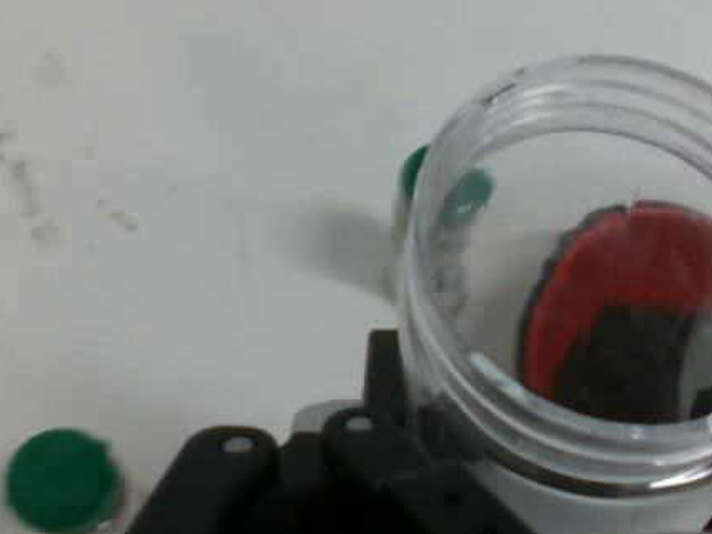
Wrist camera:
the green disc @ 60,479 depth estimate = 14.0 inches
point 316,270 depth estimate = 19.6 inches
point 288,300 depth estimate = 19.3 inches
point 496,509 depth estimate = 4.5 inches
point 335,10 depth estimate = 22.1 inches
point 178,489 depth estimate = 5.2 inches
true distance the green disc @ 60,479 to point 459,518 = 10.7 inches
